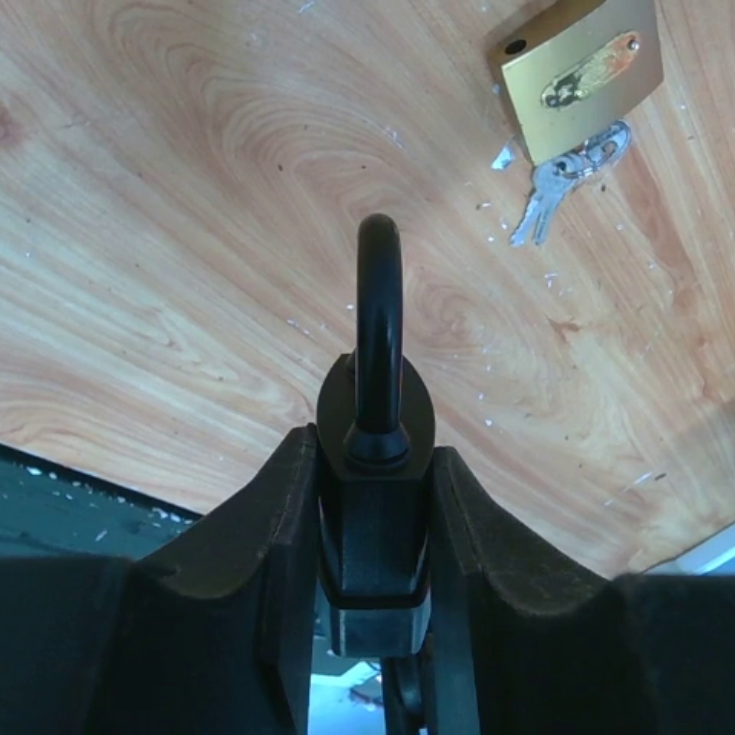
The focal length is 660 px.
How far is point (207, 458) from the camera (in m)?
0.320
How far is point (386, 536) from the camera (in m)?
0.128
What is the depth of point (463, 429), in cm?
37.5
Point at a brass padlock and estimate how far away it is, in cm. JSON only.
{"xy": [576, 62], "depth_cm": 21.9}
